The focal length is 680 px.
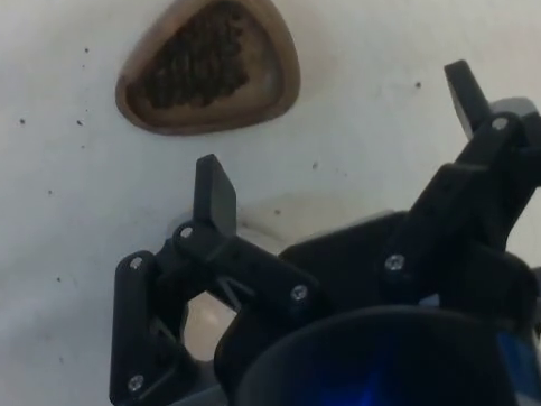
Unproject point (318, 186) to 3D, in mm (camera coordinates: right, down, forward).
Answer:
(28, -9, 398)

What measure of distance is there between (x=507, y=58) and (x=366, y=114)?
0.076 metres

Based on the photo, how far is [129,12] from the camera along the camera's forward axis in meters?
0.344

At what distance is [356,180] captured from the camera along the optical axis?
39.6 centimetres

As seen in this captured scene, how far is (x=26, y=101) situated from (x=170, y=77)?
0.270 feet

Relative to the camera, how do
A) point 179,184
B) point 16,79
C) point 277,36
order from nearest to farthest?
1. point 277,36
2. point 16,79
3. point 179,184

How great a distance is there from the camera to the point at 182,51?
344mm

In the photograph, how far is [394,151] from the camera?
1.271ft

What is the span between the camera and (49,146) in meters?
0.382

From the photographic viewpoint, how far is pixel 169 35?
33.1cm

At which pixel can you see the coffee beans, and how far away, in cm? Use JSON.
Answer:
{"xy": [201, 49], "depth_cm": 34.6}

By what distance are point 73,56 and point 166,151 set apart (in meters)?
0.071

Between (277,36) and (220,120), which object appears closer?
(277,36)

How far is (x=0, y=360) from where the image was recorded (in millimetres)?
467

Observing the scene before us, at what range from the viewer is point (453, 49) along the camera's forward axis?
1.171 ft

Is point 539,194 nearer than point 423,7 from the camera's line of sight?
No

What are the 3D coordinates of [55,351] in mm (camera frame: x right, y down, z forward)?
(-148, 102, 464)

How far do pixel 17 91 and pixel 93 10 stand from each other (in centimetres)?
6.4
